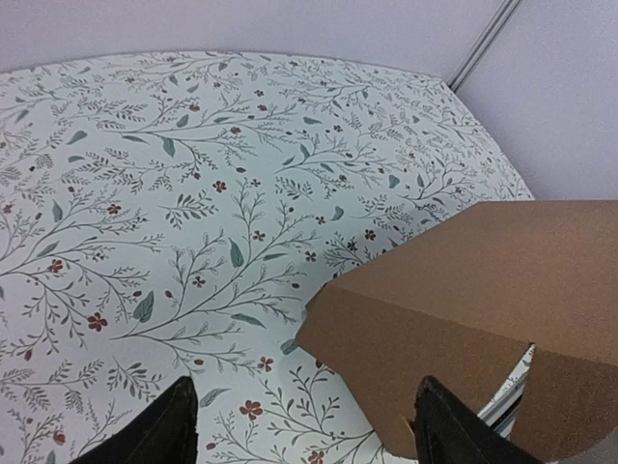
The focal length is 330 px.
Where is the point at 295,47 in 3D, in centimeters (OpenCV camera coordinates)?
(-2.1, -36.8, 61.0)

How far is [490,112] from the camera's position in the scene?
0.80 metres

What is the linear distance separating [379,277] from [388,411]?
0.12m

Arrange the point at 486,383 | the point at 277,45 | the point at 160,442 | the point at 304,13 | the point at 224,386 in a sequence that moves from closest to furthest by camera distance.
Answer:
1. the point at 160,442
2. the point at 486,383
3. the point at 224,386
4. the point at 304,13
5. the point at 277,45

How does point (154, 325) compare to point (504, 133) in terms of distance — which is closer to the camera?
point (154, 325)

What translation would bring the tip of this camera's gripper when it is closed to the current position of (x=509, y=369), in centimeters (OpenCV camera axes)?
(10.3, 2.0, 4.2)

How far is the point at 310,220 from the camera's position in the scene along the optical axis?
0.40m

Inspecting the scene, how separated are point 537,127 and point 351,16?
0.54m

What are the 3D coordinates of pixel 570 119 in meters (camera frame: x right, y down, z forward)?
(0.636, -0.259, 0.588)

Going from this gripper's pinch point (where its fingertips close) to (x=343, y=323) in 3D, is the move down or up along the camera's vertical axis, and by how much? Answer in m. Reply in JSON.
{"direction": "down", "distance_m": 0.024}

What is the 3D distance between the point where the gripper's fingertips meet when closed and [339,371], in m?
0.20

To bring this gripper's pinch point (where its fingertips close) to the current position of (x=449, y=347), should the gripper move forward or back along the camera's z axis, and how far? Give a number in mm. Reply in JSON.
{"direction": "forward", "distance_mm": 75}

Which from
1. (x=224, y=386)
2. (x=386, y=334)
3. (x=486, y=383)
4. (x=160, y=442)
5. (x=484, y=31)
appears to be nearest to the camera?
(x=160, y=442)

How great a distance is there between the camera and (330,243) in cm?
39.2

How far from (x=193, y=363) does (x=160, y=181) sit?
0.21m

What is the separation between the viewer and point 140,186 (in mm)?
347

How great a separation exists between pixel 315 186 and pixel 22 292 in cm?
37.1

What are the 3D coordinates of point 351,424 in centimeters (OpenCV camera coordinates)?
(4.4, 19.3, 28.1)

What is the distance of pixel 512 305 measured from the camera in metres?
0.16

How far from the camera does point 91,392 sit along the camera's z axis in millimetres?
220

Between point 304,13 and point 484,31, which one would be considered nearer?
point 304,13

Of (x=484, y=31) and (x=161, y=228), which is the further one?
(x=484, y=31)

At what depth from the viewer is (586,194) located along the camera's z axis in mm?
583

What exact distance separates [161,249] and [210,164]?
13.2cm

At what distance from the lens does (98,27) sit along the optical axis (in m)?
0.40

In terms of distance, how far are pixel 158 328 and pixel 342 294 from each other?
0.562 ft

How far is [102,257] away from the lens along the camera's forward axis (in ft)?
0.95
